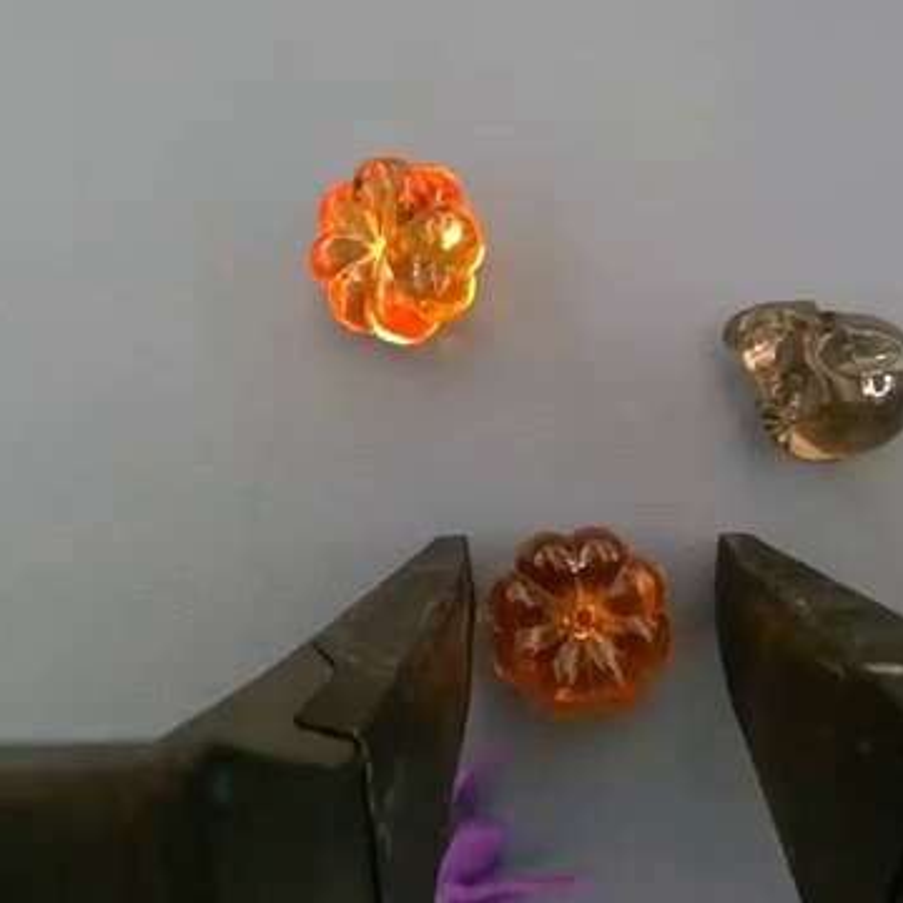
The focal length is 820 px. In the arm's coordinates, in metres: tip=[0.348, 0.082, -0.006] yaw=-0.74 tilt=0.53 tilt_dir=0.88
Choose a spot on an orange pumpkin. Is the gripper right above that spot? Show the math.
Orange pumpkin: at (580, 618)
Going straight down, the gripper lands at: (587, 587)
Error right in the image ≈ -0.001 m
Error up in the image ≈ -0.003 m
Image right, in the arm's axes = (cos(yaw), sin(yaw)) = (cos(-0.74), sin(-0.74)) = (0.738, -0.674)
Image up, in the arm's axes = (-sin(yaw), cos(yaw)) = (0.674, 0.738)
Move = error right · image right + error up · image up = -0.001 · (0.738, -0.674) + (-0.003) · (0.674, 0.738) = (-0.003, -0.002) m
Goal = tip + move = (0.348, 0.082) + (-0.003, -0.002) = (0.345, 0.080) m
Length of the move = √((-0.003)² + (-0.002)²) = 0.004 m
Lined up (within 0.02 m)? 0.004 < 0.02, so yes
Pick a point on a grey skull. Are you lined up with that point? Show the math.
Grey skull: at (826, 380)
Going straight down, the gripper lands at: (587, 587)
Error right in the image ≈ 0.029 m
Error up in the image ≈ 0.025 m
Image right, in the arm's axes = (cos(yaw), sin(yaw)) = (cos(-0.74), sin(-0.74)) = (0.738, -0.674)
Image up, in the arm's axes = (-sin(yaw), cos(yaw)) = (0.674, 0.738)
Move = error right · image right + error up · image up = 0.029 · (0.738, -0.674) + 0.025 · (0.674, 0.738) = (0.038, -0.001) m
Goal = tip + move = (0.348, 0.082) + (0.038, -0.001) = (0.386, 0.081) m
Length of the move = √(0.038² + (-0.001)²) = 0.038 m
Lined up (within 0.02 m)? 0.038 ≥ 0.02, so no
